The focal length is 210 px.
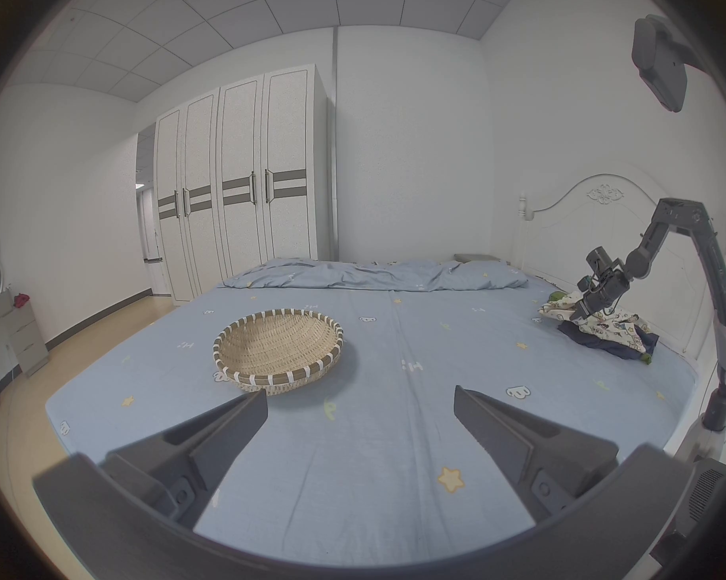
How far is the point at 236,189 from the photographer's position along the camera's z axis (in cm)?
127.4

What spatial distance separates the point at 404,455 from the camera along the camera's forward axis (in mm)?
235

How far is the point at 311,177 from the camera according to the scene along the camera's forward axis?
4.145 ft

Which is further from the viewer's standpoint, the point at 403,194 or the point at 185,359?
the point at 403,194

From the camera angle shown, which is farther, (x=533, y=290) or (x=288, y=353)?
(x=533, y=290)

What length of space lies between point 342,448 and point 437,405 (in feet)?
0.570

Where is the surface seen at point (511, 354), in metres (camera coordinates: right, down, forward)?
(0.370, 0.160, 0.434)

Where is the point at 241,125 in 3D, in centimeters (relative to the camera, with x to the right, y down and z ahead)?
(-88.2, -120.6, 111.4)

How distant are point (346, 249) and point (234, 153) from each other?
1245mm

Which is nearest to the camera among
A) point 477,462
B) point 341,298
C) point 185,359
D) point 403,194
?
point 477,462

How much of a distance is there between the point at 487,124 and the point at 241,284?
97.03 inches

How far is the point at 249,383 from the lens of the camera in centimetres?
27.3

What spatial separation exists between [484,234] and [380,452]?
214.5cm

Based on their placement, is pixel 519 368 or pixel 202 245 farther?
pixel 202 245

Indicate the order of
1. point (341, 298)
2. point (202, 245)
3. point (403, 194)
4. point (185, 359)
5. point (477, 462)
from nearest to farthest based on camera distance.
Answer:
point (477, 462), point (185, 359), point (341, 298), point (202, 245), point (403, 194)

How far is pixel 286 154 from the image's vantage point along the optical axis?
1205 millimetres

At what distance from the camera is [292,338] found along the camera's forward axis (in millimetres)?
508

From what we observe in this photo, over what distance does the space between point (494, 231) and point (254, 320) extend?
2.131 meters

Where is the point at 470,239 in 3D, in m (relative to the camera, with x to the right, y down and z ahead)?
(1.054, -0.493, 1.861)

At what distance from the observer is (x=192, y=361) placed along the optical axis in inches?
15.82

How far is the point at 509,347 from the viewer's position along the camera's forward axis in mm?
462

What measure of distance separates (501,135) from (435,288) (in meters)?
1.746

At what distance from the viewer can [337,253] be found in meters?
1.924
